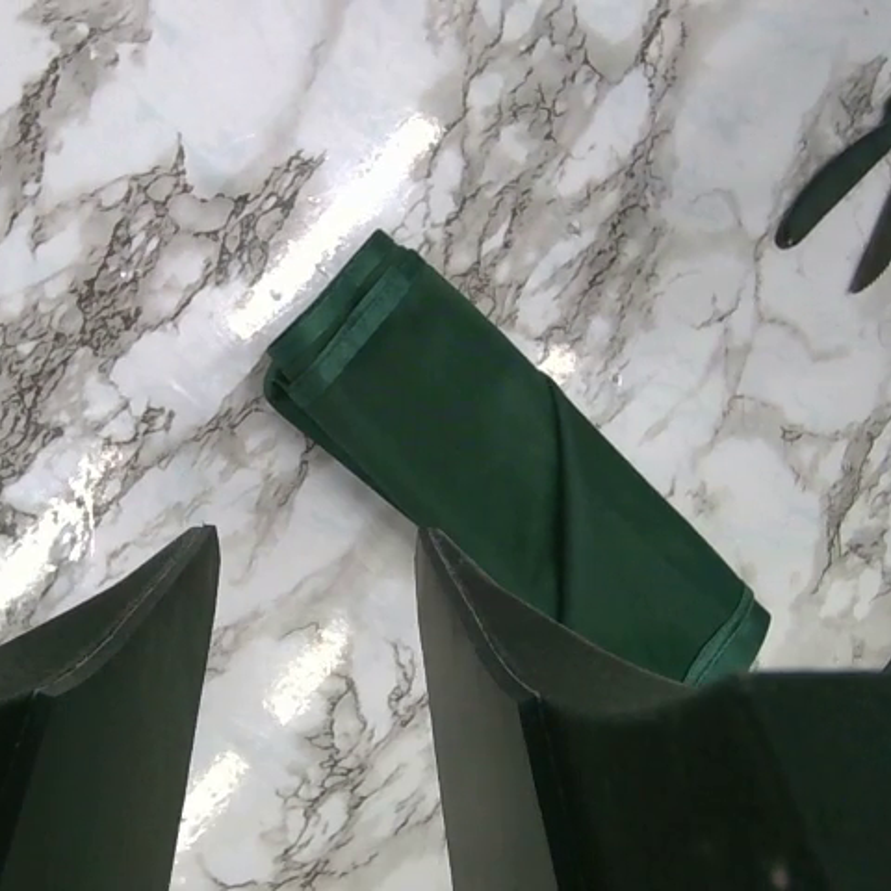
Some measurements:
How far is the marble from where the fingertips are?
1: 40.8 centimeters
2: 19.9 centimeters

2

